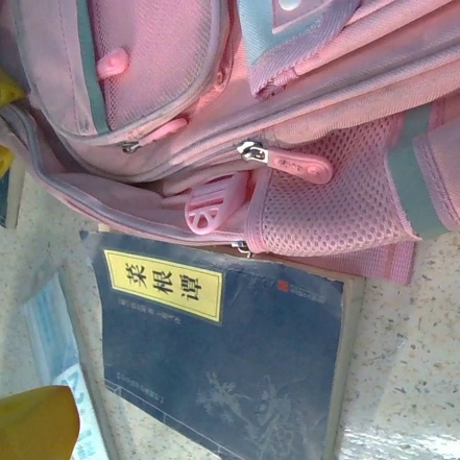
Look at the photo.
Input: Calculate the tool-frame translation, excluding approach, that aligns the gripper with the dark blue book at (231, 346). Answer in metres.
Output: 0.026 metres left, then 0.082 metres down
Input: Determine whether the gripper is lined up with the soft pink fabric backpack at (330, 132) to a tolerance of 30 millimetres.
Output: no
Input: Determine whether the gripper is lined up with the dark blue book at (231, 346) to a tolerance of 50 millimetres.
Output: no
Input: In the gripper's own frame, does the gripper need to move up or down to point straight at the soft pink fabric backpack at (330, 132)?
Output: up
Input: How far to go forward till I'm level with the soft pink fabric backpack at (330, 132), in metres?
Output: 0.112 metres
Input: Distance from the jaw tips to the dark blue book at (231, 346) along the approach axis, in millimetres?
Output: 122 millimetres
